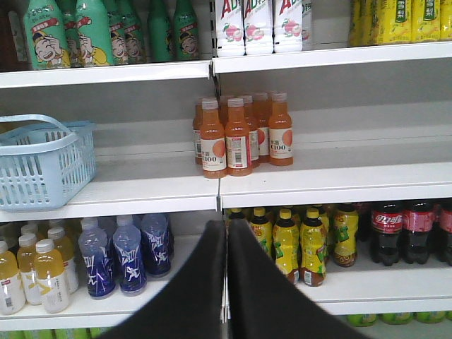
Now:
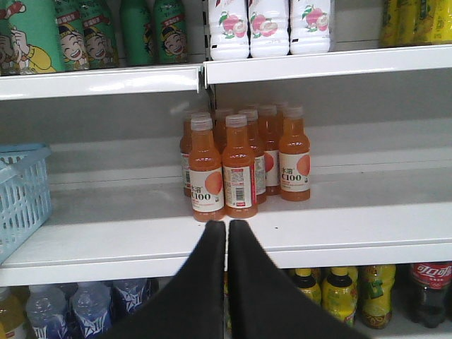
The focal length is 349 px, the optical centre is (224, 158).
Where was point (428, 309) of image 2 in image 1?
[384, 250]
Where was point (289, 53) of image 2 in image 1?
[273, 52]
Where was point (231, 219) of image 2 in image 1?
[231, 176]
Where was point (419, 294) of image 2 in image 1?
[378, 239]
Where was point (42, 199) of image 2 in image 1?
[90, 162]
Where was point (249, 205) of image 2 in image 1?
[245, 166]
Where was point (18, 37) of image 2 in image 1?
[85, 41]
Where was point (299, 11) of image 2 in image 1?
[279, 22]
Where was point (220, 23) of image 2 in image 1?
[224, 31]
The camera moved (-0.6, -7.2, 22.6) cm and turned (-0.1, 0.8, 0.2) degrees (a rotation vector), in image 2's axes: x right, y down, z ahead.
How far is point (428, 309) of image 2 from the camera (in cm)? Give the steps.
In image 1: (384, 250)
Lens distortion: small
With the camera's turn undone = (384, 250) rotated by (0.1, -0.8, -0.2) degrees = (378, 248)
Parallax in y = 248 - 309 = -61 px
Pixels from centre = 248 - 158 = 90 px
Depth = (focal length * move down - pixels from centre * move ahead) / parallax = (349 * (-7.2) - 90 * 22.6) / (-61) = (-2512.8 - 2034) / (-61) = -4546.8 / (-61) = 74.5 cm
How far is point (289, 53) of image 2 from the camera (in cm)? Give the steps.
In image 1: (273, 52)
Lens distortion: small
With the camera's turn undone = (273, 52) rotated by (0.1, -0.8, -0.2) degrees = (268, 51)
Parallax in x = 268 - 289 = -21 px
Pixels from centre = 268 - 224 = 44 px
Depth = (focal length * move right - pixels from centre * move ahead) / parallax = (349 * (-0.6) - 44 * 22.6) / (-21) = (-209.4 - 994.4) / (-21) = -1203.8 / (-21) = 57.3 cm
